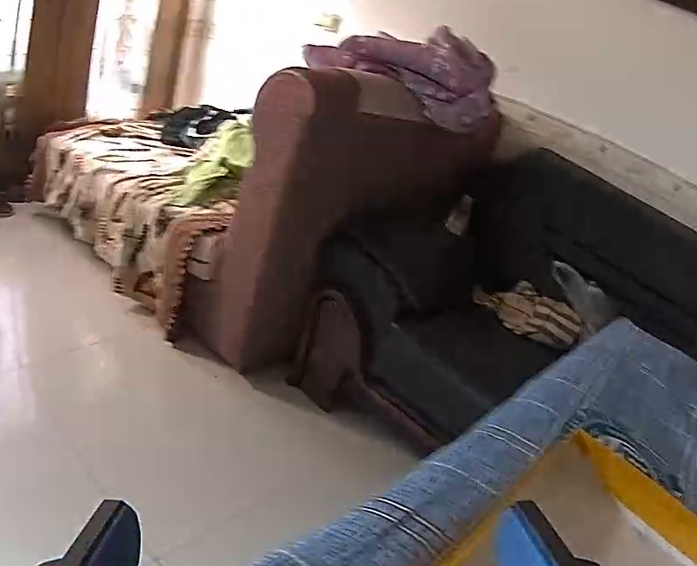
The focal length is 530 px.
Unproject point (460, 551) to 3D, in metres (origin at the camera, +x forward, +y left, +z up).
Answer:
(0.286, -0.069, -0.159)

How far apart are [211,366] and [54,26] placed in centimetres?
211.6

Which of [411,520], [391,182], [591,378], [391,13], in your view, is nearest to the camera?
[411,520]

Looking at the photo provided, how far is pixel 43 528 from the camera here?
97.2 cm

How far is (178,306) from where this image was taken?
1.673 metres

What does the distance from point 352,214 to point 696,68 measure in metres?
1.308

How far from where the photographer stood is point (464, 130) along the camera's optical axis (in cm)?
149.1

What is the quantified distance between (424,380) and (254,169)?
692 mm

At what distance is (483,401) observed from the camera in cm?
117.2

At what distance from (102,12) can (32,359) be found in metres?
2.102

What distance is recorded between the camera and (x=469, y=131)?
1.653 meters

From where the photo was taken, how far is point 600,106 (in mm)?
1701

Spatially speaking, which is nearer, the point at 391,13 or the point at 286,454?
the point at 286,454

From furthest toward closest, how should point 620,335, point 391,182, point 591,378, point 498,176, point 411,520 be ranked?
point 498,176 > point 391,182 > point 620,335 > point 591,378 > point 411,520

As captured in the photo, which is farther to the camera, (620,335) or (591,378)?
(620,335)

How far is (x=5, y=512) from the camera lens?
969 millimetres

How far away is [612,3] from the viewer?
156.6cm

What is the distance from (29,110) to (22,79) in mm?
189

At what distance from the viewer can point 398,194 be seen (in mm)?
1595

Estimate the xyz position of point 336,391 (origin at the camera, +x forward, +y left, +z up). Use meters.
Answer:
(1.548, 0.035, -0.319)

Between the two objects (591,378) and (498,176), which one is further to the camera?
(498,176)

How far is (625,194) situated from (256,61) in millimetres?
2008

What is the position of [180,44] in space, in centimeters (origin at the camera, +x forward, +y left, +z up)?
(296.0, 100.3, 151.2)
